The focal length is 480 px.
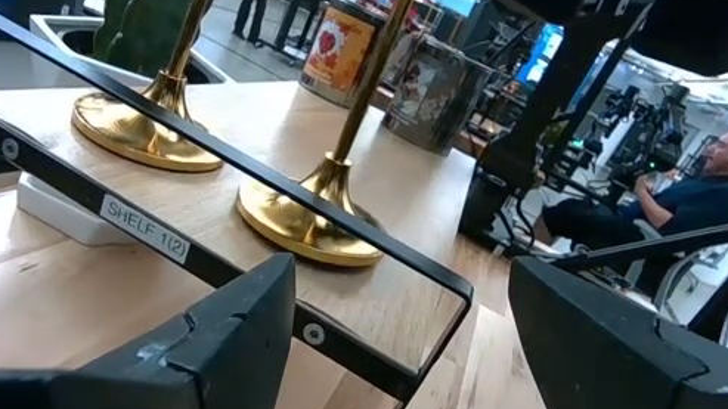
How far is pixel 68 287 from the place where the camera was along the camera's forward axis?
31.6 centimetres

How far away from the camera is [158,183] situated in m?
0.187

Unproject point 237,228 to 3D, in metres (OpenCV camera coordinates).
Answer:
(-0.049, 0.009, 0.183)

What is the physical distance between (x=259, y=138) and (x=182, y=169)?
0.273 feet

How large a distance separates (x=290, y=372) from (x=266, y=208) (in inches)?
7.26

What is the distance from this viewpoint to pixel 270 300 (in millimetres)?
84

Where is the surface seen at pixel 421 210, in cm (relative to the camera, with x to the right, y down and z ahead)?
(3.5, 0.4, 29.3)

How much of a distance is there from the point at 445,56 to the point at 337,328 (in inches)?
13.28

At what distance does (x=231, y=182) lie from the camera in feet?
0.709

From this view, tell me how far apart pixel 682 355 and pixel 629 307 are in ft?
0.050

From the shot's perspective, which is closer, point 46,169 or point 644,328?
point 644,328

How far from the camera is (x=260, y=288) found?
0.084 m

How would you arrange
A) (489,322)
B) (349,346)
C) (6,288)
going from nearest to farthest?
(349,346), (6,288), (489,322)

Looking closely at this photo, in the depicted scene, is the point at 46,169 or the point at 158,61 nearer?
the point at 46,169

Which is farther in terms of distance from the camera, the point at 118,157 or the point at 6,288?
the point at 6,288

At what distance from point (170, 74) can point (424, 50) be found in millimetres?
274

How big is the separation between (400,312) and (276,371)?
0.092 m

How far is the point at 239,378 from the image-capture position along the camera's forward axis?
7.1cm

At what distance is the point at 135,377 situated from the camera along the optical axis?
5.6cm

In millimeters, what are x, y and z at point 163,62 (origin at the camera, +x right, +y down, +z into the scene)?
(-144, -102, 341)

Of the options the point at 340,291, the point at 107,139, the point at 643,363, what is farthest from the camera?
the point at 107,139

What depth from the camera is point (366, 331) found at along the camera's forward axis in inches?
6.21

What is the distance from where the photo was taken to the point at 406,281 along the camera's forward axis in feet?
0.655
